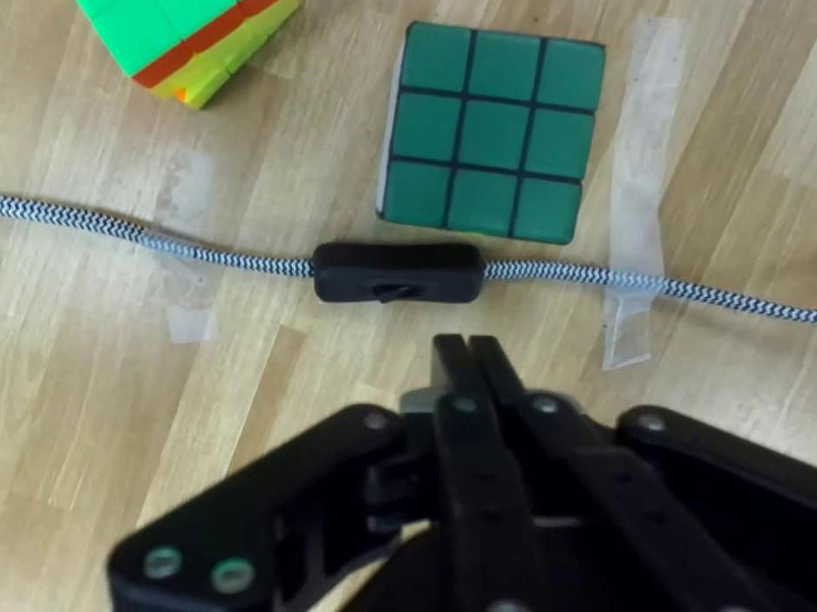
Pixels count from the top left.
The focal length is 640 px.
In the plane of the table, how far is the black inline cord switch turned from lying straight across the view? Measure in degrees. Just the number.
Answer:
1
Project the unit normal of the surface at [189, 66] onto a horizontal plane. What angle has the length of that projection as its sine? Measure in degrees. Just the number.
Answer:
89
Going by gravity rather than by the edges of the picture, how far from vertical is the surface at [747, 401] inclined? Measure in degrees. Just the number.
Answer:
90
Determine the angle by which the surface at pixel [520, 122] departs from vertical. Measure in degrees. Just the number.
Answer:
88
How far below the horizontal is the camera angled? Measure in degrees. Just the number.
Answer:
79
